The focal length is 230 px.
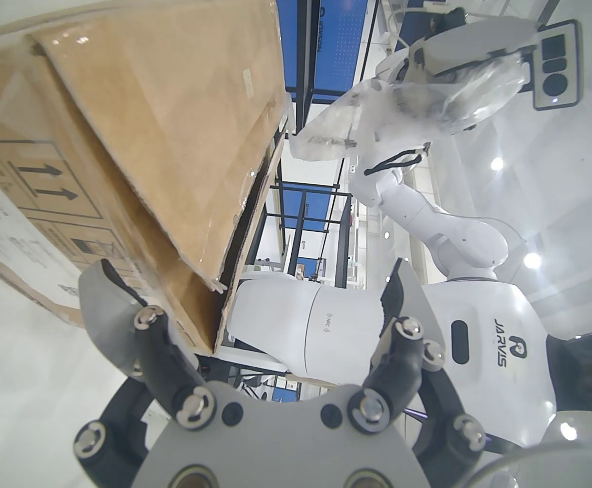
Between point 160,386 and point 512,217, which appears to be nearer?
point 160,386

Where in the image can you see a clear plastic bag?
(402, 117)

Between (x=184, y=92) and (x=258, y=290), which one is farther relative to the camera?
(x=258, y=290)

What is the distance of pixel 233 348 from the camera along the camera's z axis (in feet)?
1.791

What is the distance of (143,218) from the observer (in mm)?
94

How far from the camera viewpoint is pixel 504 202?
3751 millimetres

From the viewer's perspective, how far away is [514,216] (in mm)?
3617

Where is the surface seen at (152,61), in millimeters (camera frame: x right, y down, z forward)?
(-54, -69, 82)

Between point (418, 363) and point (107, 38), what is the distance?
13.6 cm

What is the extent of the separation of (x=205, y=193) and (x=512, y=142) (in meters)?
5.376

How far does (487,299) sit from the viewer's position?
39.8 centimetres

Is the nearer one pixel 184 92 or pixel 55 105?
pixel 55 105

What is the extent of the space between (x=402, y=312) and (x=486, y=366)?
0.380m

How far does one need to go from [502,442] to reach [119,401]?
0.514 m

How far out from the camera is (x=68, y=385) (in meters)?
0.219

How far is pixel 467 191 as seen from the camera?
410.1 cm

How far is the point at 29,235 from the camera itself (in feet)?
0.333

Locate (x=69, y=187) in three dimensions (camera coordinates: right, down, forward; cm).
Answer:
(-8.2, -2.0, 7.5)
